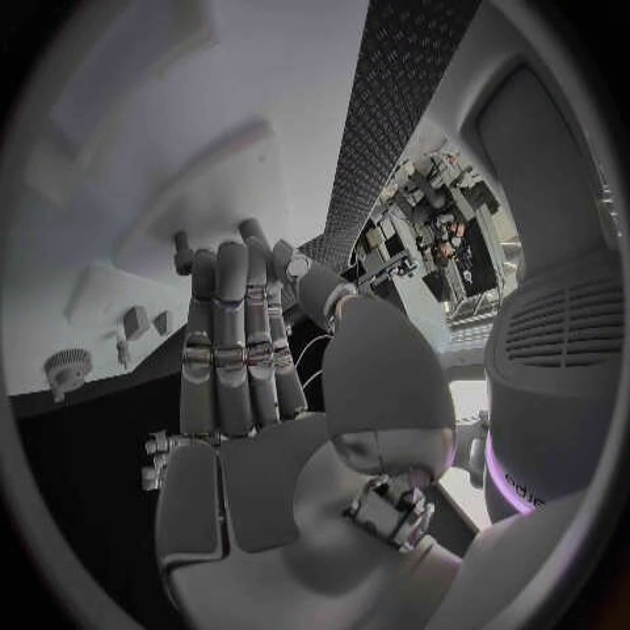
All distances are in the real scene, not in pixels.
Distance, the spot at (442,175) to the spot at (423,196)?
15.9 in
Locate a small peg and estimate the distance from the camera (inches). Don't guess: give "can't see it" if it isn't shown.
(183,251), 3.3 in
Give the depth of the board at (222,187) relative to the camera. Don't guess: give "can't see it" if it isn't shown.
3.2 in
